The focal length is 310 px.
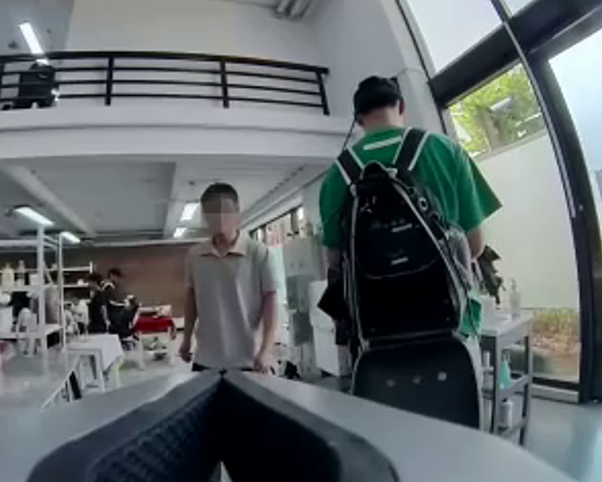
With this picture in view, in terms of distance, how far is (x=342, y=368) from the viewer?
3.156 metres

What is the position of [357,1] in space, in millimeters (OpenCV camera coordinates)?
(796, -2776, 3126)

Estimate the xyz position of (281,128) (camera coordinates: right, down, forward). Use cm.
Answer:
(-17.4, -116.4, 308.8)

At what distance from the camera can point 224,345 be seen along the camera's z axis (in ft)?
4.684

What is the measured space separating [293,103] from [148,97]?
1727mm

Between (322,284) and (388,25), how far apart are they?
109.93 inches

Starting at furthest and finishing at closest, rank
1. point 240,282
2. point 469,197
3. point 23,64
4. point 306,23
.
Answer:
point 306,23 > point 23,64 > point 240,282 > point 469,197

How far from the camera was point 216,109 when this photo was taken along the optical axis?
2.805 m

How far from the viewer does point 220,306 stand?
1.436 meters

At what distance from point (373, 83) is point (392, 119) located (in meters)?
0.163

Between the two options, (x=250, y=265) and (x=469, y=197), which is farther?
(x=250, y=265)

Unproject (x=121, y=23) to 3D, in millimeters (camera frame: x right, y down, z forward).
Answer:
(-2056, -2670, 2808)

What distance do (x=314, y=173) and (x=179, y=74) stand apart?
2.229 meters

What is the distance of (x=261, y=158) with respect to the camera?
3.104 metres

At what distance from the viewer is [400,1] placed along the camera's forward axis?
2.910 m

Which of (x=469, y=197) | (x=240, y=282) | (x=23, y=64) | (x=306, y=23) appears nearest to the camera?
(x=469, y=197)

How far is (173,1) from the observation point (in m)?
3.163

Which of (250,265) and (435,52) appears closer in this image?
(250,265)

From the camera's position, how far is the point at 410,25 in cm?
288.2

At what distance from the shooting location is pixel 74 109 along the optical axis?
7.159 ft

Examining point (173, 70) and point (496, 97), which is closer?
point (496, 97)

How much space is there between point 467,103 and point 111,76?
3.550 m

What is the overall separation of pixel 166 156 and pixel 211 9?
245.4 cm
